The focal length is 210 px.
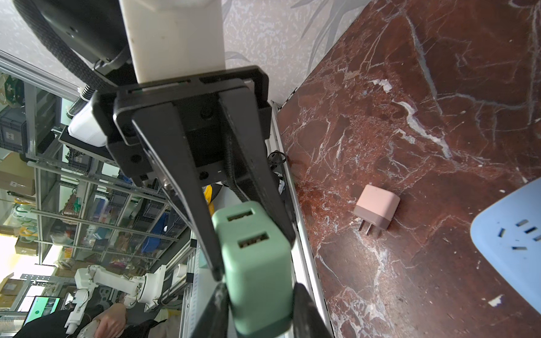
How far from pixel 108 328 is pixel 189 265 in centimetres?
27.5

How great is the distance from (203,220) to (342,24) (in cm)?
66.0

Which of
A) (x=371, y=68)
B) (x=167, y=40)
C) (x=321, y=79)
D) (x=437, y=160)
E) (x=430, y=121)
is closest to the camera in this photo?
(x=167, y=40)

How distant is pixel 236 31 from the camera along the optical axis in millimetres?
549

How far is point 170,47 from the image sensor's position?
10.0 centimetres

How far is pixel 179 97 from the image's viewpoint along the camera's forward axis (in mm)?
105

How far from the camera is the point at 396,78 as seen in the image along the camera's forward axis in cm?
35.6

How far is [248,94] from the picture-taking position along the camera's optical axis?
0.11 meters

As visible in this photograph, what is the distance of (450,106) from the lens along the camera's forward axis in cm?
28.0

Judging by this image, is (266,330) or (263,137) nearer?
(266,330)

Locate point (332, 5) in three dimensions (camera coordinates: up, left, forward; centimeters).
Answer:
(38.8, -15.4, 54.3)

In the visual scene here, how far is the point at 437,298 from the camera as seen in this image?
0.23 m

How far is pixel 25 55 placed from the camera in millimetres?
499

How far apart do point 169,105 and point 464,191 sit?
0.993 ft

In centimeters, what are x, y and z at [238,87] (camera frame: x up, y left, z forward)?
(4.3, 1.9, 11.6)

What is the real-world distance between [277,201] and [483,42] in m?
0.36

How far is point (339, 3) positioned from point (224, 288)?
0.66 m

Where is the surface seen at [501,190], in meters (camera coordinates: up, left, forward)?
(-0.020, -0.229, 0.220)

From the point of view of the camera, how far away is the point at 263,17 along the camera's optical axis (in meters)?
0.54

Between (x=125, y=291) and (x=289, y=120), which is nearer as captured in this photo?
(x=289, y=120)

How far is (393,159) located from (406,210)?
2.90 inches

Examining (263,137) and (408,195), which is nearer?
(263,137)

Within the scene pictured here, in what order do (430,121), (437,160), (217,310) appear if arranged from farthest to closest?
(430,121), (437,160), (217,310)
